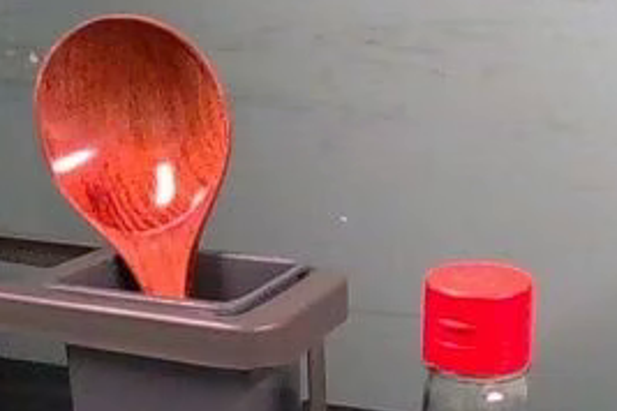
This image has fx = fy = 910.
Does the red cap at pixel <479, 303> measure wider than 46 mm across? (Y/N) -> N
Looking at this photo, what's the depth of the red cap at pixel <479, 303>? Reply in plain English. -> Looking through the camera, the red cap at pixel <479, 303> is about 223 mm away.
